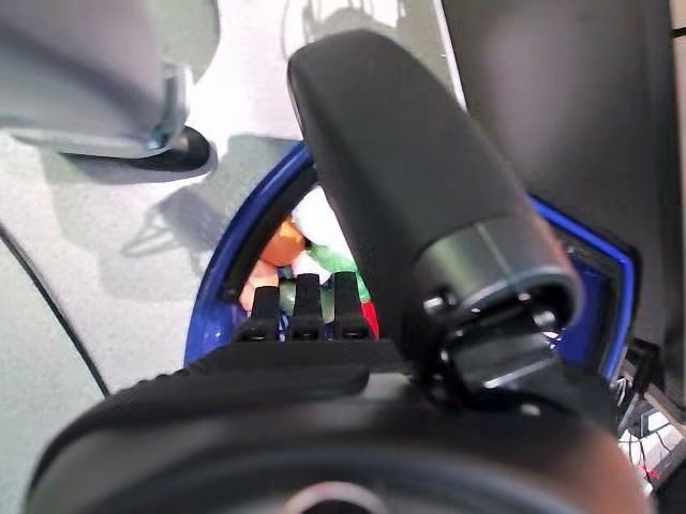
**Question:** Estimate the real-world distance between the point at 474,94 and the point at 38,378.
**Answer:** The 3D distance between the point at 474,94 and the point at 38,378 comes to 854 mm.

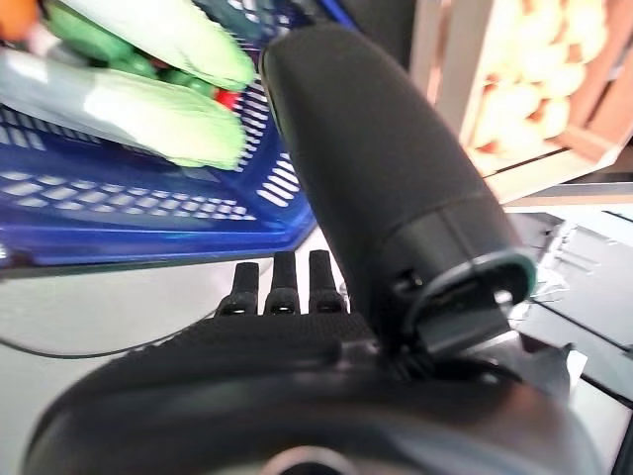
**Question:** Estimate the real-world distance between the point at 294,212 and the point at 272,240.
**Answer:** The 3D distance between the point at 294,212 and the point at 272,240 comes to 62 mm.

